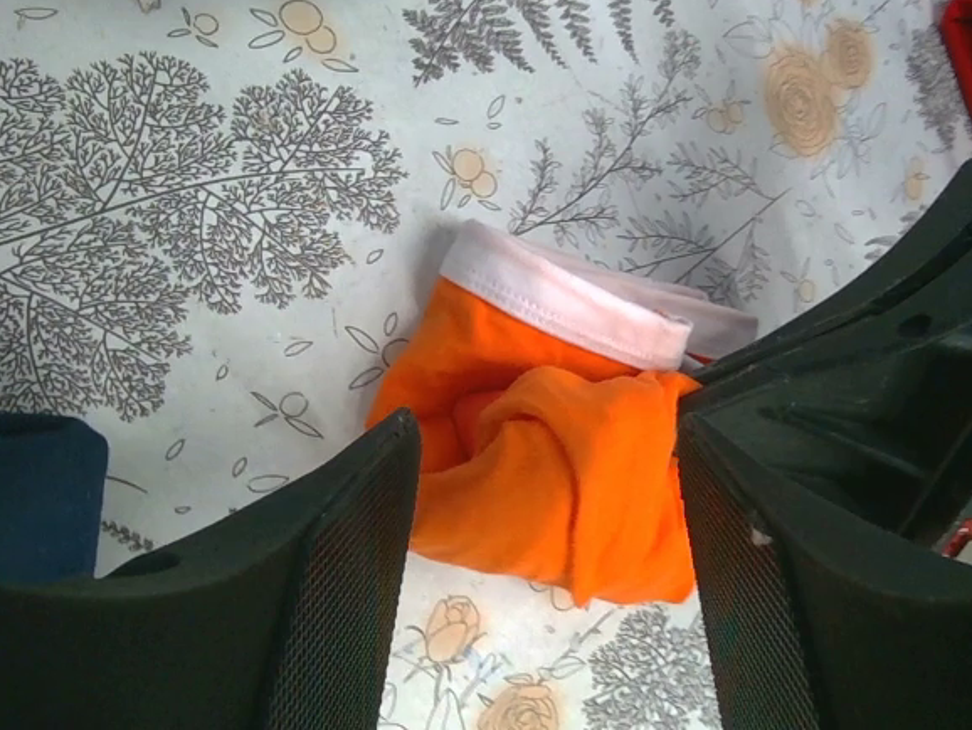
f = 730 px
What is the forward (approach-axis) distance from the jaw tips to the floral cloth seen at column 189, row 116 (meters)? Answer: approximately 0.076 meters
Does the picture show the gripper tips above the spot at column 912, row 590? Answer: yes
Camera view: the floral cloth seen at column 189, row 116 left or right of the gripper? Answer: left
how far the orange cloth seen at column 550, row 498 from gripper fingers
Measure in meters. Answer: approximately 0.029 meters
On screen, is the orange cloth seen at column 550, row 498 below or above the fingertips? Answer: below
